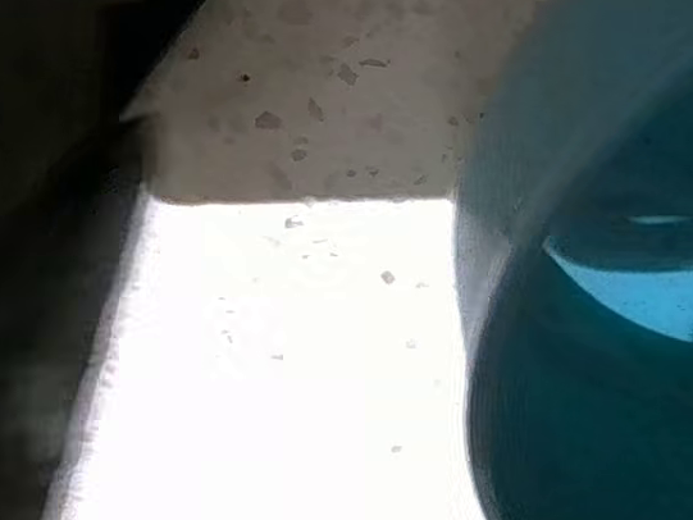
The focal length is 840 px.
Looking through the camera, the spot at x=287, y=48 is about 0.129 m away.
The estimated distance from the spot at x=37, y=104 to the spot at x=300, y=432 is 0.084 m.
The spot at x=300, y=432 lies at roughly 0.173 m from the camera.
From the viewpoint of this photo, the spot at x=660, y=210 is 0.146 m away.
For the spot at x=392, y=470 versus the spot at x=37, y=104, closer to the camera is the spot at x=37, y=104.
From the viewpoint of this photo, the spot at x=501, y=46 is 0.130 m away.
